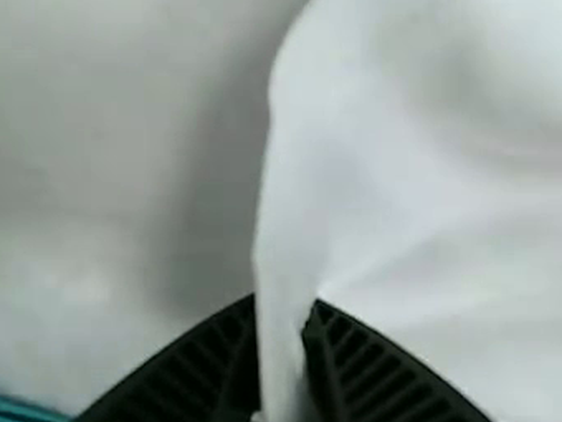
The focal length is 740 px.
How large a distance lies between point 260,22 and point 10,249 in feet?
0.208

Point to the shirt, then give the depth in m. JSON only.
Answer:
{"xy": [544, 108], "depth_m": 0.125}

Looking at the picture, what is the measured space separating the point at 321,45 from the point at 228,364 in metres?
0.052

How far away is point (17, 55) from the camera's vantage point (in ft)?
0.413

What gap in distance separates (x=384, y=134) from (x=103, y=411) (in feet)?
0.207

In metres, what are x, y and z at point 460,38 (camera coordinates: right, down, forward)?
(0.029, -0.028, 0.120)

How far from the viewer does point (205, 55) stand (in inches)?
4.90

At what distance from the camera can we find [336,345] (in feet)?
0.402

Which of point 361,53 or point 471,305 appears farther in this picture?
point 471,305

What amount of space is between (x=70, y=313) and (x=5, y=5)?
0.193 ft

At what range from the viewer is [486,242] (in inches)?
5.47

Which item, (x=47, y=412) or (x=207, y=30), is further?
(x=47, y=412)

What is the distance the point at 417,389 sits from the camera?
107 mm

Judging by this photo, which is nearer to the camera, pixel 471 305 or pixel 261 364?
pixel 261 364

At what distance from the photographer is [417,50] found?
121 millimetres

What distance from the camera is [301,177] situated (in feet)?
0.422

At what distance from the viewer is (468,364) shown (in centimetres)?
15.0

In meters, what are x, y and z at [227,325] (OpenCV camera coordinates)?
(-0.009, 0.019, 0.125)
